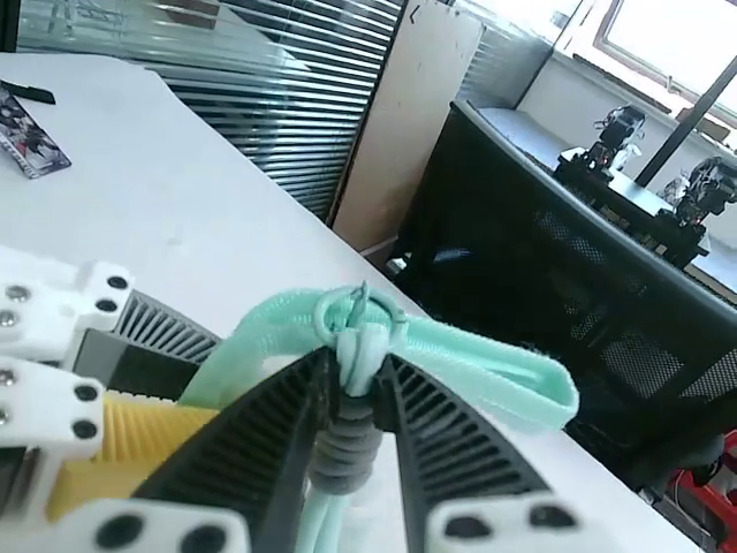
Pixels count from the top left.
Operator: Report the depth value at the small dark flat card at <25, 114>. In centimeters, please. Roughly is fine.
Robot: Around 51 cm.
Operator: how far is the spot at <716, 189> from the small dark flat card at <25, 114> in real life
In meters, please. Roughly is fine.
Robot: Looks like 1.23 m.
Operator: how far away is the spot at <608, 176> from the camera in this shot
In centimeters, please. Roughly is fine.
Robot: Close to 128 cm.
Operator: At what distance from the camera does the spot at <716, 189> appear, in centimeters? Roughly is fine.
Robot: 112 cm.
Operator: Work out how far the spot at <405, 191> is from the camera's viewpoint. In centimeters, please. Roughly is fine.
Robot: Depth: 171 cm.
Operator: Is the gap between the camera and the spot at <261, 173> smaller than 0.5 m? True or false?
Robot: False
